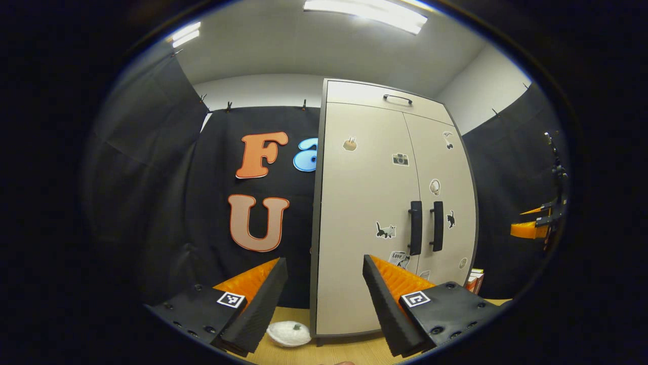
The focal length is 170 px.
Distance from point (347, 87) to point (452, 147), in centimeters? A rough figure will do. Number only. 45
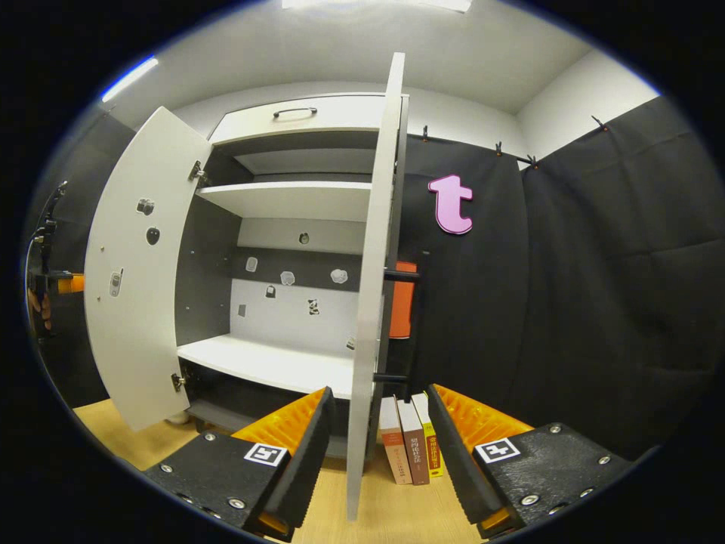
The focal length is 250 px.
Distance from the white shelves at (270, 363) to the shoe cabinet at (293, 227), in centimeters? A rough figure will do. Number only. 37
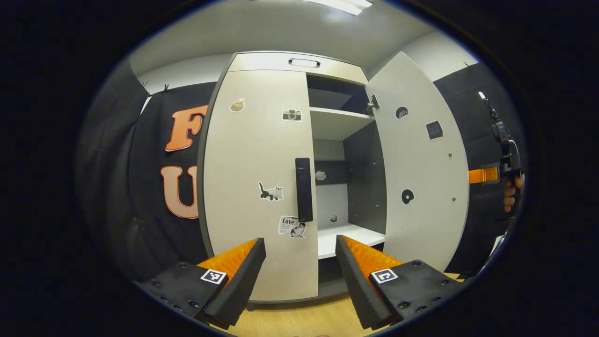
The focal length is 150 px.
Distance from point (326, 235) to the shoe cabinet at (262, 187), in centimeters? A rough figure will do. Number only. 36
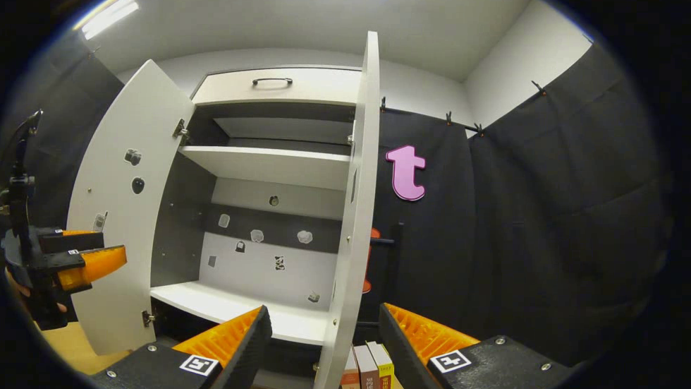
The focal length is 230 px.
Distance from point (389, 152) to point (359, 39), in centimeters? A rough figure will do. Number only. 160
